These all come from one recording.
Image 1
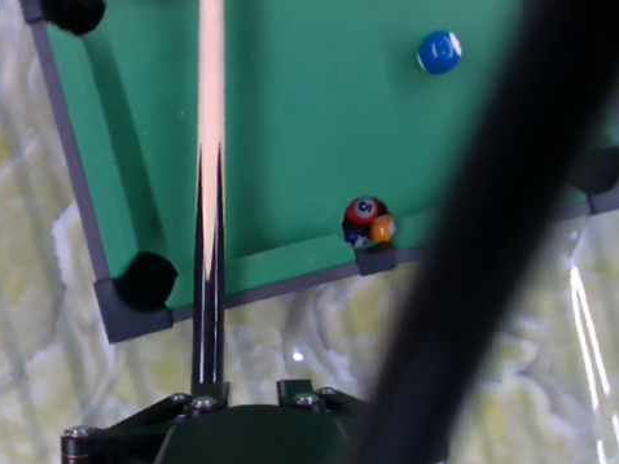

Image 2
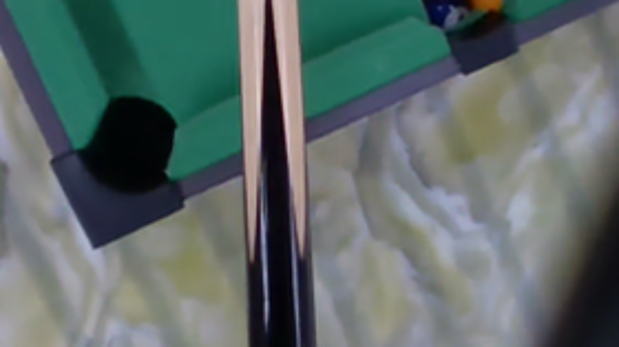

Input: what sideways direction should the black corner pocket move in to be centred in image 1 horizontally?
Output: Right.
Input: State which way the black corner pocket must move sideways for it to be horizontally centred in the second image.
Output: Right.
